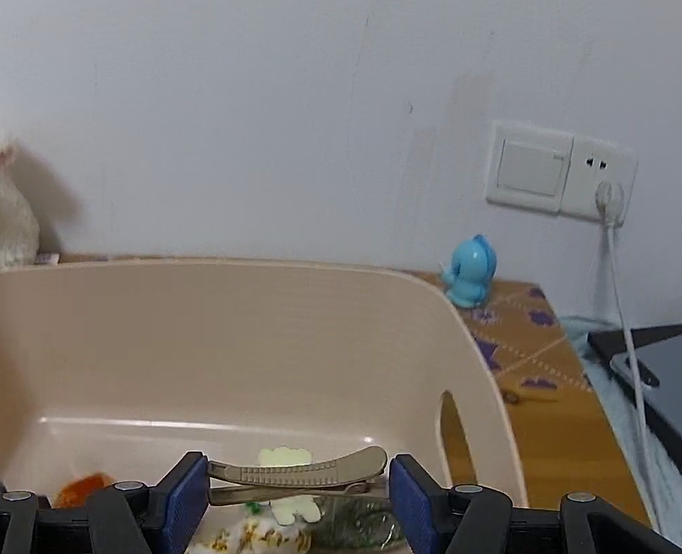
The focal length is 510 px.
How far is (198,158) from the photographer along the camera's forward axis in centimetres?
53.1

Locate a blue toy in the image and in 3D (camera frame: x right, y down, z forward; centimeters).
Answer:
(473, 271), at (12.7, -0.7, 48.4)

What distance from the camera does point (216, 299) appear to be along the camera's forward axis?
0.291 m

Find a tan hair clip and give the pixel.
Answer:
(304,470)

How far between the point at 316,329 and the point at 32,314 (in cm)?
18.3

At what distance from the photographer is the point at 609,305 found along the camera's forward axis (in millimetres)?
585

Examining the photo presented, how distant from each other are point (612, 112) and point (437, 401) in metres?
0.417

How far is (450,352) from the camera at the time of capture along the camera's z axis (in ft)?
0.815

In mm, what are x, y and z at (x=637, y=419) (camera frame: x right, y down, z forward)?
(301, 131, 440)

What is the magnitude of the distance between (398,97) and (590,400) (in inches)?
13.20

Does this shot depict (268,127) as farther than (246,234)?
No

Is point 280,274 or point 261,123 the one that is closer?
point 280,274

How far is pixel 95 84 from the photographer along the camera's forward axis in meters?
0.491

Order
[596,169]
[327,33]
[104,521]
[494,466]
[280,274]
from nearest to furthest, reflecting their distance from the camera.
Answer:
[104,521]
[494,466]
[280,274]
[327,33]
[596,169]

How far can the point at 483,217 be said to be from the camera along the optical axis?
54.9cm

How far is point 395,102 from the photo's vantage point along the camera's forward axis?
1.638ft

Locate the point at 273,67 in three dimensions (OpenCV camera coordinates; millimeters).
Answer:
(-64, -213, 487)

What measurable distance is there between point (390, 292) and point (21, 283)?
225mm

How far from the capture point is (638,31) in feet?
1.447
